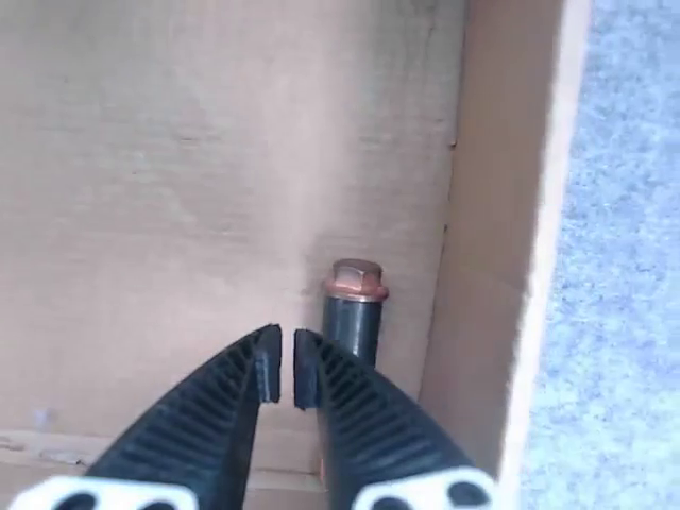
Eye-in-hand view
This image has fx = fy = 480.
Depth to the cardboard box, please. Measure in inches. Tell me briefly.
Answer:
Maybe 6.1 in.
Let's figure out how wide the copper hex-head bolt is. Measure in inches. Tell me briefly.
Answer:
roughly 0.7 in
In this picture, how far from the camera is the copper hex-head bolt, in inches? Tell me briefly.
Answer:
Roughly 5.9 in.
